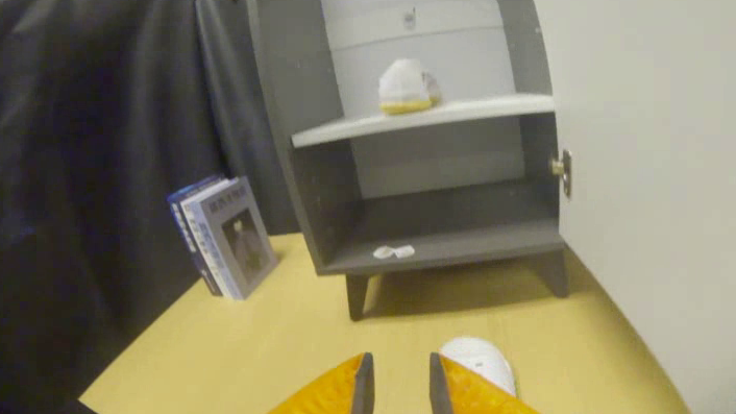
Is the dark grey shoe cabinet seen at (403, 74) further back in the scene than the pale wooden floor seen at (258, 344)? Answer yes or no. No.
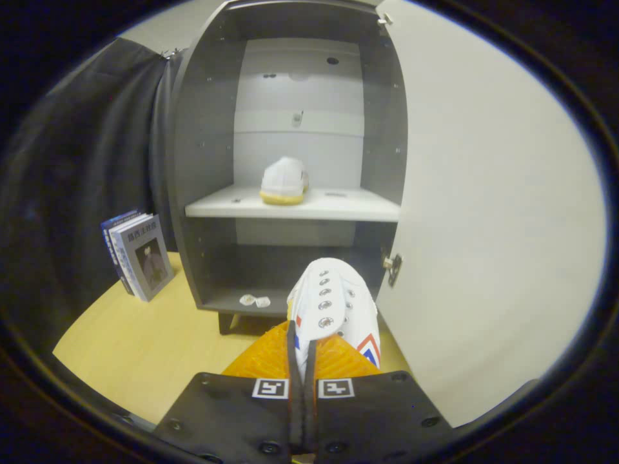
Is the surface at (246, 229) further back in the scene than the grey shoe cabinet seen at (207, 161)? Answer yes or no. Yes.
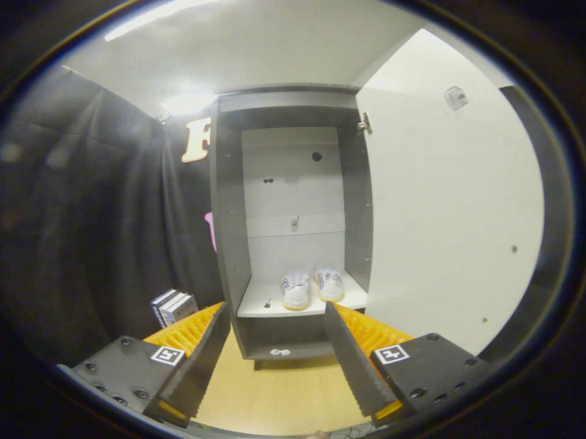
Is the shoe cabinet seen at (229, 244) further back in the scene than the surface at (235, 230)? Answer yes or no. No.
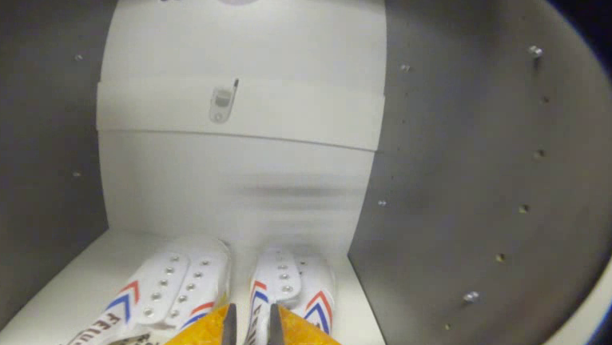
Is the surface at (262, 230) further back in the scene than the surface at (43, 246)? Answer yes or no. Yes.
